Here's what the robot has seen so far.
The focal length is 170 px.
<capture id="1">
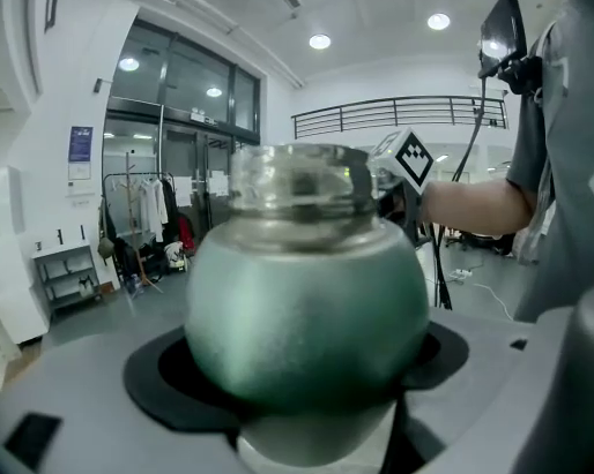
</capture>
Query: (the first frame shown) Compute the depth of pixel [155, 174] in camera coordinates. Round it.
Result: 2.2 m
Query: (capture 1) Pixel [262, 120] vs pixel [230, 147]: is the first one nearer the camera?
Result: no
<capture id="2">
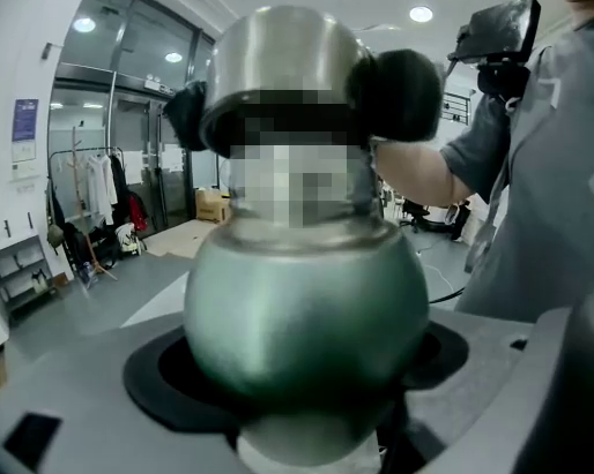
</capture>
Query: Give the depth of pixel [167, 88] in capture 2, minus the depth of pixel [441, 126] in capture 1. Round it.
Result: -1.0 m
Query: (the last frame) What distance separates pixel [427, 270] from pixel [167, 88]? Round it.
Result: 5.4 m
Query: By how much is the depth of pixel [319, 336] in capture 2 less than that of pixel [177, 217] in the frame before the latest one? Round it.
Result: 2.4 m
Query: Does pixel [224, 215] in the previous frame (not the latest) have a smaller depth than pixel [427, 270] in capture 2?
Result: no
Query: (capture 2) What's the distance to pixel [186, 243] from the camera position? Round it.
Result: 2.7 m
